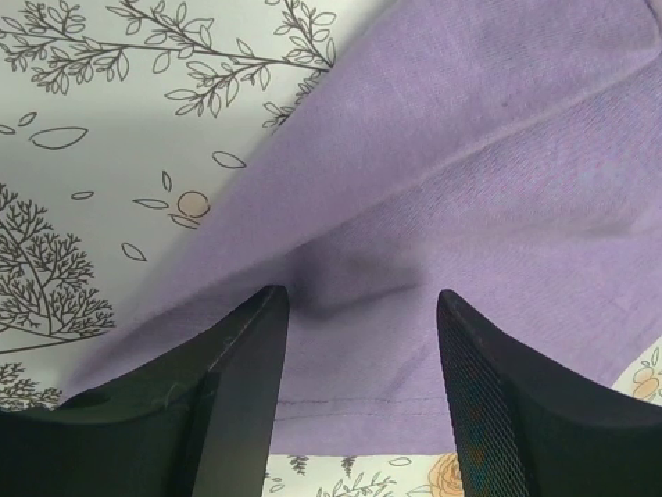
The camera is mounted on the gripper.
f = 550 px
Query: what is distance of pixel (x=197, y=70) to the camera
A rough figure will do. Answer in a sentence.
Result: The distance from the camera to pixel (x=197, y=70) is 0.12 meters.
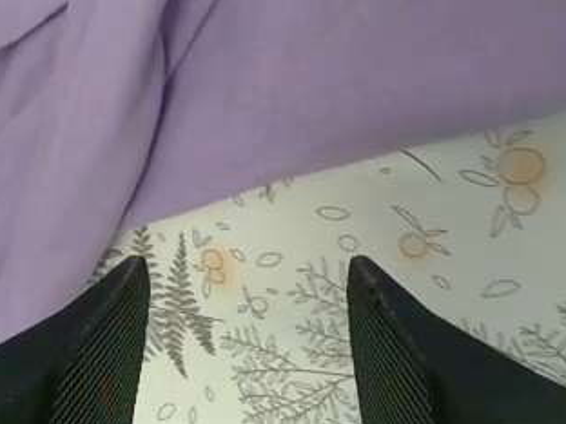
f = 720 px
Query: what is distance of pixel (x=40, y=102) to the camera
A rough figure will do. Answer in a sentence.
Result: The distance from the camera to pixel (x=40, y=102) is 0.29 meters.
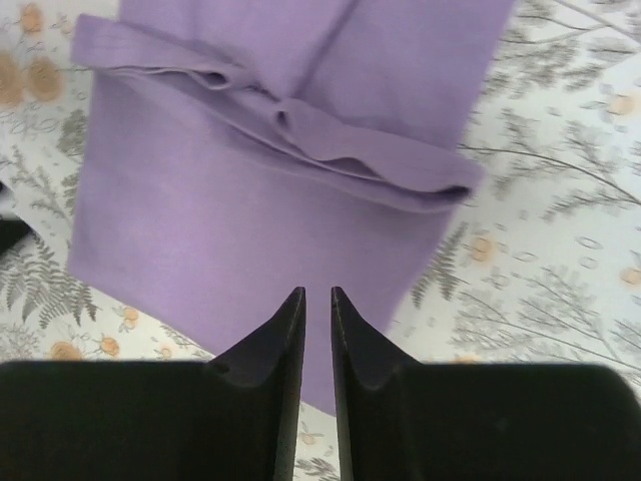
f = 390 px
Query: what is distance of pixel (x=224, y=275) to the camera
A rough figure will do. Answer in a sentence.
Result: The distance from the camera to pixel (x=224, y=275) is 0.28 meters.
